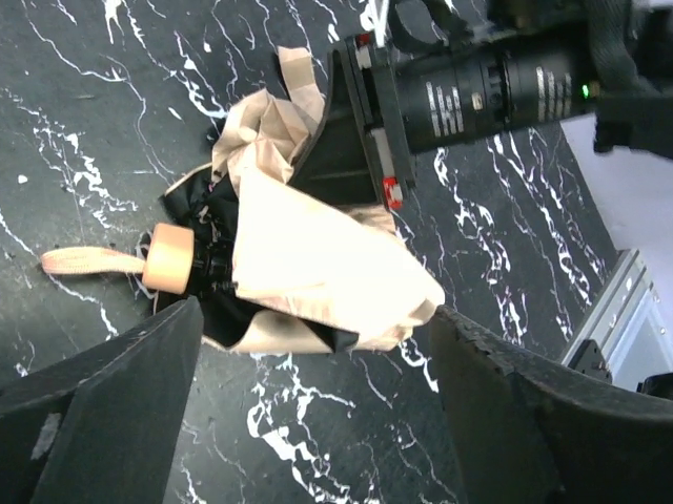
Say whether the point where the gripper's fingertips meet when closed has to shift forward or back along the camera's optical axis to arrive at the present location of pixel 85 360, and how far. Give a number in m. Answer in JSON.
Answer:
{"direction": "back", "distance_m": 0.057}

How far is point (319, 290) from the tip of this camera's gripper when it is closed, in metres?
0.083

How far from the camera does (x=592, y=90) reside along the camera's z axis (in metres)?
0.232

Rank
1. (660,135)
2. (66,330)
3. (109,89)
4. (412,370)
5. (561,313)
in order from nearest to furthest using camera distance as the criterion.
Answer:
(660,135) < (66,330) < (109,89) < (412,370) < (561,313)

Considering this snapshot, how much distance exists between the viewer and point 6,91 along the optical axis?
0.248 metres

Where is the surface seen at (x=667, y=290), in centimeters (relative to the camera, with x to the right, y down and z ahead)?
(47.8, 5.6, 67.0)

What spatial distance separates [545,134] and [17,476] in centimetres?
62.2

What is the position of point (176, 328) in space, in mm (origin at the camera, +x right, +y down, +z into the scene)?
(-44, 21, 124)

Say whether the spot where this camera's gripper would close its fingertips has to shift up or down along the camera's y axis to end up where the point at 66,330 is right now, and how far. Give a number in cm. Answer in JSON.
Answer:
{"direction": "down", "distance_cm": 2.5}

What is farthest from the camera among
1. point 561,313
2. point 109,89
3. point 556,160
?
point 556,160

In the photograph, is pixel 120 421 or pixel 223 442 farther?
pixel 223 442

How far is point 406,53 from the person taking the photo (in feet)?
0.884

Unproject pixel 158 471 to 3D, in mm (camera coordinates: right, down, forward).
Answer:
(-45, 55, 111)

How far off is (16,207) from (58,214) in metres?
0.021

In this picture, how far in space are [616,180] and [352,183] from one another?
0.480 m

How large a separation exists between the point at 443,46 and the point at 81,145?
21.9cm

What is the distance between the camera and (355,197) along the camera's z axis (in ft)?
0.976

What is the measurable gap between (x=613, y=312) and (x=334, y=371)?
458 millimetres

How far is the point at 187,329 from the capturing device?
136 millimetres

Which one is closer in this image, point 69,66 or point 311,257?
point 311,257

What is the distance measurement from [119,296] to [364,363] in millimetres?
193

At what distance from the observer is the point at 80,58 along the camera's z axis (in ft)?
0.897

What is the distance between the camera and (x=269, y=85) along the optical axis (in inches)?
13.78

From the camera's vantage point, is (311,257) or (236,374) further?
(236,374)

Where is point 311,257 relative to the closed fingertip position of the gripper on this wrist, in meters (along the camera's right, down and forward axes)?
(-0.005, -0.016, 0.091)

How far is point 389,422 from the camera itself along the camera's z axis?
1.232 feet

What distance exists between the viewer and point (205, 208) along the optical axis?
0.956 feet
